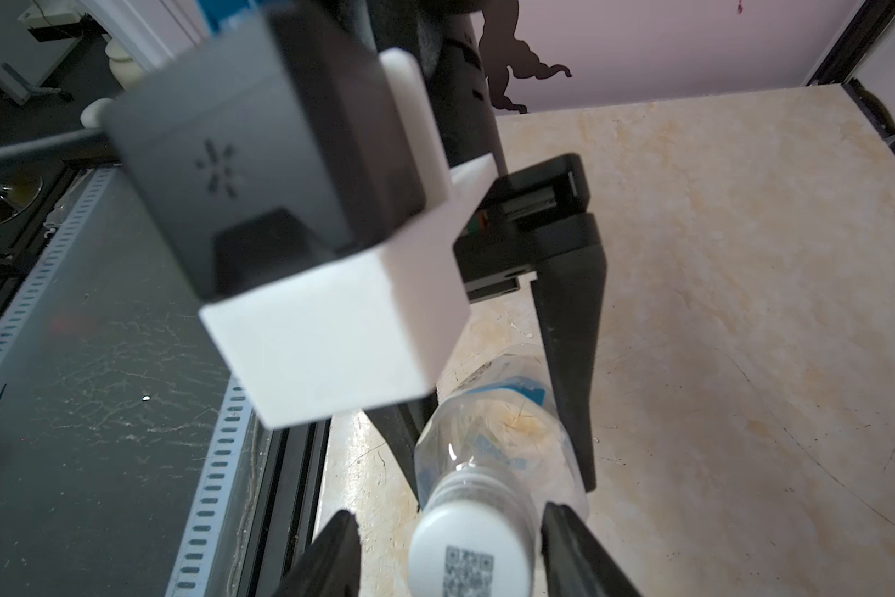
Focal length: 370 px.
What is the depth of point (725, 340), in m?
0.390
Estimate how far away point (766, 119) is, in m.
0.523
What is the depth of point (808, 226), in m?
0.438
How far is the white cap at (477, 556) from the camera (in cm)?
8.7
